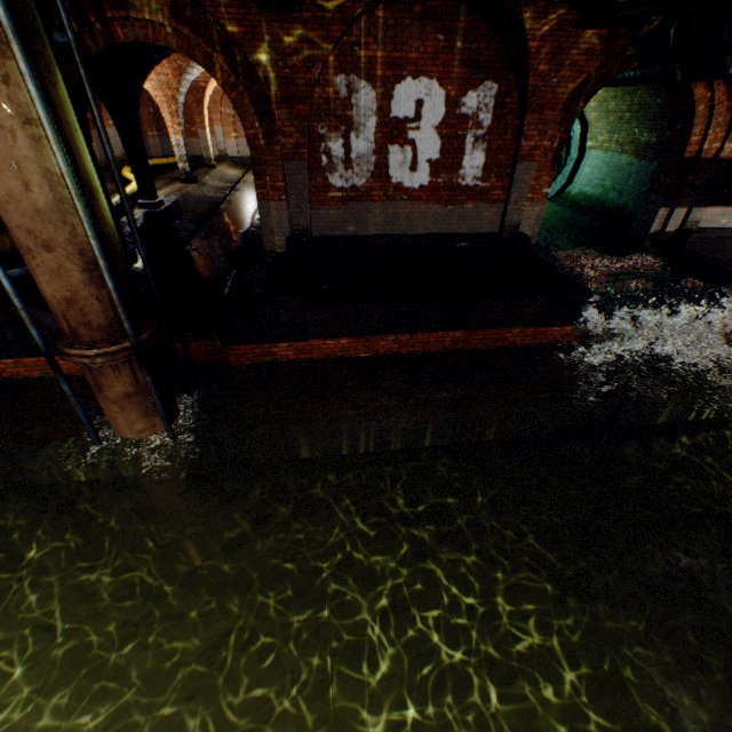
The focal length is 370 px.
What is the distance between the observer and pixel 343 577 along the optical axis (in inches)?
313

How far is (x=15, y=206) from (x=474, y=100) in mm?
7811

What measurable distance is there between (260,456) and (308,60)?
8209 millimetres

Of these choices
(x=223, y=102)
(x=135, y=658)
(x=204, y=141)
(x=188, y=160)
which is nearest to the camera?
(x=135, y=658)

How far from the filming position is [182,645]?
7004 mm

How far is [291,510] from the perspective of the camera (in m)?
8.80

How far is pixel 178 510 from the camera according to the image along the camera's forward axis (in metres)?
6.91

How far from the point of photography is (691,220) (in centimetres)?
945

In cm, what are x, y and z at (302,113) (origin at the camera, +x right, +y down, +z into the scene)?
(-120, -475, 689)

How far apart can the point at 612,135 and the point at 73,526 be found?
18238 millimetres

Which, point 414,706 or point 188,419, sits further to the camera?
point 188,419

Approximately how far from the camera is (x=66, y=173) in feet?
11.9

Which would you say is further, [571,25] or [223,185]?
[223,185]

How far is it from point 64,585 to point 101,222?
773 cm

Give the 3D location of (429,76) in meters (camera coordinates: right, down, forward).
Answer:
(1.23, -5.62, 7.09)

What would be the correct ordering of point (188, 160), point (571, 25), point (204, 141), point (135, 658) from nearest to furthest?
point (571, 25), point (135, 658), point (188, 160), point (204, 141)

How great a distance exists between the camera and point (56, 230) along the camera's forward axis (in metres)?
3.98

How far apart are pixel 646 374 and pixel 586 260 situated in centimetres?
345

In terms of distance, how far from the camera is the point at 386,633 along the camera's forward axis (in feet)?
23.8

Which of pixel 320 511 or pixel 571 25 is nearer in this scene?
pixel 571 25

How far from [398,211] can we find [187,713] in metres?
10.5

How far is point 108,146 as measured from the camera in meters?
4.41

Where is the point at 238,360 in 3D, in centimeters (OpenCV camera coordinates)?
(-261, -11, 750)
